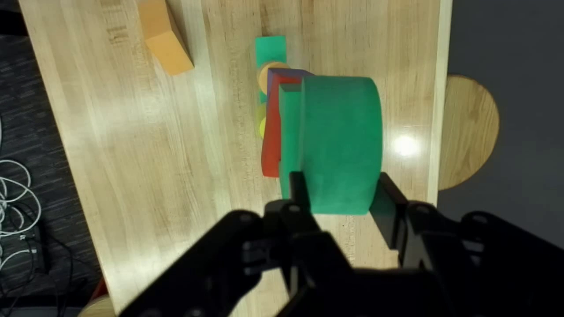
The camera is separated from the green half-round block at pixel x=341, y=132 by 0.158 m.
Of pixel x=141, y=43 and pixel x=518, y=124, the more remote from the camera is pixel x=518, y=124.
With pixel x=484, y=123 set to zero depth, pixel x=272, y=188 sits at -0.382 m.
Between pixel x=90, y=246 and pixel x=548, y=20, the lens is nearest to pixel x=548, y=20.
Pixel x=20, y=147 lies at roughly 1.371 m from the camera.
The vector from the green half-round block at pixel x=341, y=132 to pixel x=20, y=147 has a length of 1.665 m.
